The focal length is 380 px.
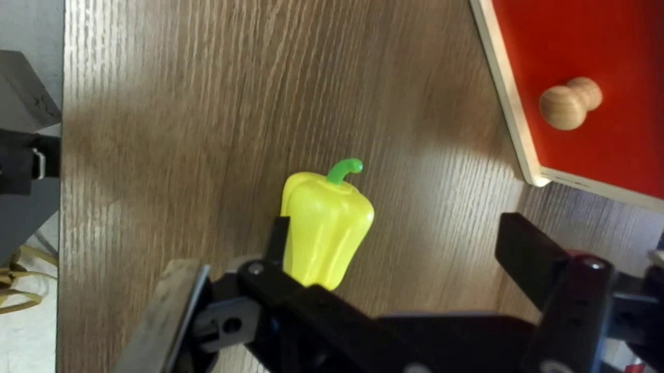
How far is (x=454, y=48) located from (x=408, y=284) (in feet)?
0.506

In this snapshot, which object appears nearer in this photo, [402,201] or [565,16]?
[565,16]

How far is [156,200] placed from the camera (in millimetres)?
195

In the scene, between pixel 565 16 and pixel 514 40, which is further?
pixel 514 40

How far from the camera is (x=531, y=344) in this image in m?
0.075

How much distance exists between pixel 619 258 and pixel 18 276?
1037 mm

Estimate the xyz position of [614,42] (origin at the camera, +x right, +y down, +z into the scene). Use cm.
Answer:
(11.9, -6.2, 16.2)

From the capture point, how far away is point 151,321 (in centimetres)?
9.1

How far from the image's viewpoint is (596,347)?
0.074 m

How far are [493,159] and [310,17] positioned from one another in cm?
14.9

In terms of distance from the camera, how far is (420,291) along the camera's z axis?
10.43 inches

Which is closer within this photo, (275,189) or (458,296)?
(275,189)

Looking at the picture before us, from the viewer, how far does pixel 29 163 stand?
0.179 metres

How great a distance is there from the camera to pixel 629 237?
0.317 meters

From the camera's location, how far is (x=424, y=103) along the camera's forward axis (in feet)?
0.745

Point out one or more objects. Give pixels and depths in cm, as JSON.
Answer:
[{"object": "tabletop", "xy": [208, 129], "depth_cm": 19.4}]

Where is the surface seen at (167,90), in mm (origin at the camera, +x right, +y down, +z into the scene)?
(-80, -47, 183)

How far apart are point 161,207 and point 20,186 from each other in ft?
0.205
